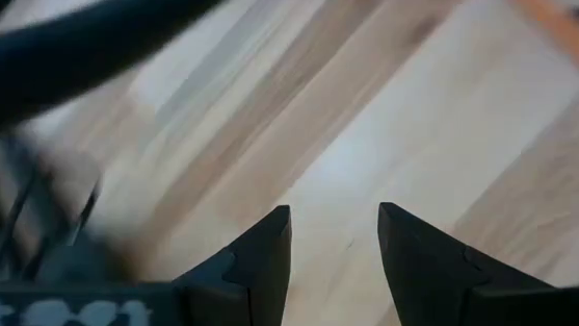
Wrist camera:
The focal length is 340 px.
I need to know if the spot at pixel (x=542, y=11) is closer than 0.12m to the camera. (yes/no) no
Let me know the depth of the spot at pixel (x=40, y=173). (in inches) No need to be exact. 12in
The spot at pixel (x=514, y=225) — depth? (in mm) 178mm
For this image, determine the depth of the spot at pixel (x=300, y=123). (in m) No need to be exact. 0.24m
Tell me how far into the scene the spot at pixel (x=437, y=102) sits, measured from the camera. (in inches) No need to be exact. 8in
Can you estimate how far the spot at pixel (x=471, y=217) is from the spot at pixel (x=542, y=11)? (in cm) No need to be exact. 13cm
